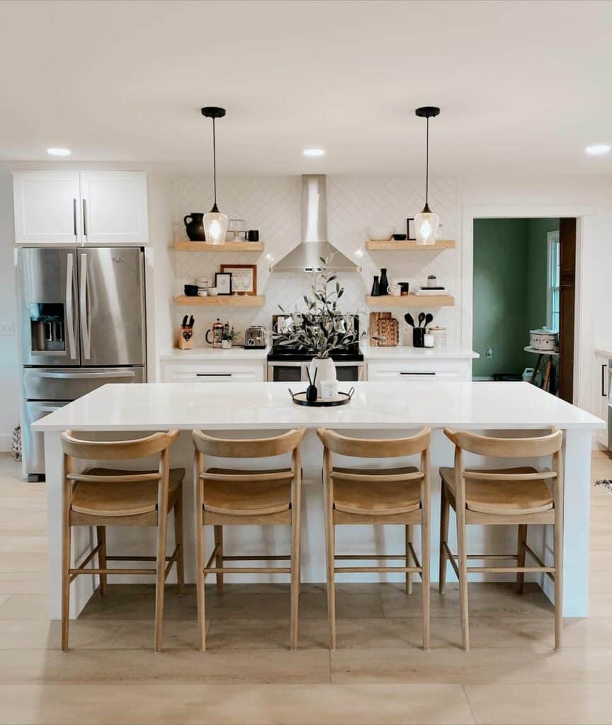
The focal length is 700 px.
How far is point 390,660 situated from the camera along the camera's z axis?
277 centimetres

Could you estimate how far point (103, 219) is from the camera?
5340 mm

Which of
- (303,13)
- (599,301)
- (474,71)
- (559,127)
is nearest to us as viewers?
(303,13)

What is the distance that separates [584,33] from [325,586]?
2638mm

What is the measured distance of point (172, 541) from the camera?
3.45 metres

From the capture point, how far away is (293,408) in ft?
11.0

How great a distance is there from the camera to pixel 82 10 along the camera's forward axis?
2402 millimetres

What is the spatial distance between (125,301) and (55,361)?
0.70 m

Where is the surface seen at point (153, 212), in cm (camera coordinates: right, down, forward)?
(-117, -116, 541)

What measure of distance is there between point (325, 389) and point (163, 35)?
1712mm

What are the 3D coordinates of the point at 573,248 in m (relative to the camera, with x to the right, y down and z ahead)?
(2.37, -1.02, 6.25)

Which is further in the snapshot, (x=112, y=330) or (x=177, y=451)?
(x=112, y=330)

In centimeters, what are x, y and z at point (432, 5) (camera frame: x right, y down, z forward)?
(42, -119, 234)

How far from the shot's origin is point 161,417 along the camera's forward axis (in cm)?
318

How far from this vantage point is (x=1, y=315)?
6.05 meters

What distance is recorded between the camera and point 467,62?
293 cm

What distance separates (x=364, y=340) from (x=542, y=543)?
10.3 ft

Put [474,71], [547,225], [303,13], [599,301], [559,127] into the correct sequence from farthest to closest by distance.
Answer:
1. [547,225]
2. [599,301]
3. [559,127]
4. [474,71]
5. [303,13]

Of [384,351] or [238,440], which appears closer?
[238,440]

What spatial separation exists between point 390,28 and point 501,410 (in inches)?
67.5

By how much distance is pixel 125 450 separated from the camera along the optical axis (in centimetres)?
281

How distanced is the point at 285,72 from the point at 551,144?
233 centimetres

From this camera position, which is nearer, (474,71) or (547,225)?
(474,71)
